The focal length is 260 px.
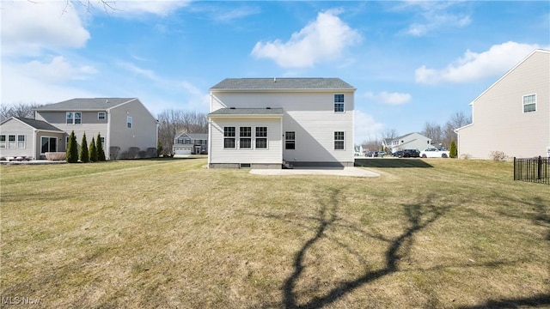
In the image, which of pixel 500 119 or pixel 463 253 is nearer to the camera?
pixel 463 253

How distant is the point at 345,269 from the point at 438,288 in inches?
52.4

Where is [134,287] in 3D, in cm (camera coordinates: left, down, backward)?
(213, 203, -400)

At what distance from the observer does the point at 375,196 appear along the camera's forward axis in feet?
27.7

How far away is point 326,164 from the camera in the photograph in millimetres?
17875

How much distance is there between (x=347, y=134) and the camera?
17922mm

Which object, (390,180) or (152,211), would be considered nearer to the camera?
(152,211)

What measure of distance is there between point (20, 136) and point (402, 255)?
34.1 meters

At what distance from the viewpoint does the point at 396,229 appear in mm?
5898

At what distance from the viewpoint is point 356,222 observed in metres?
6.26

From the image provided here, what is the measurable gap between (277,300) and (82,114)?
32.8 m

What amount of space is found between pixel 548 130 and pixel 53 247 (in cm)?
2600

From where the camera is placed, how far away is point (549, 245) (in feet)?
17.0

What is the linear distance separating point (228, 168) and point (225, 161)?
0.52 metres

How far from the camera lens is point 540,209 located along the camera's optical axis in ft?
23.9

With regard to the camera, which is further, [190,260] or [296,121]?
[296,121]

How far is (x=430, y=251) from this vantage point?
492cm

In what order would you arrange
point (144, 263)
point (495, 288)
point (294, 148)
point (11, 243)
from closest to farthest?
point (495, 288)
point (144, 263)
point (11, 243)
point (294, 148)

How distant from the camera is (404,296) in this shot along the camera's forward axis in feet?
12.1

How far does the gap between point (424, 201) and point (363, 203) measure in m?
2.01

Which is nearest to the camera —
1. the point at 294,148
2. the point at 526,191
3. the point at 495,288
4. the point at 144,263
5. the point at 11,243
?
the point at 495,288

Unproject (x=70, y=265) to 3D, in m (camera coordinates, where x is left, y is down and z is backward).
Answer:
(3.62, 1.98, -4.68)

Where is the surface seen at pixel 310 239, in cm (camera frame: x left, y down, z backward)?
(-73, 176, -543)
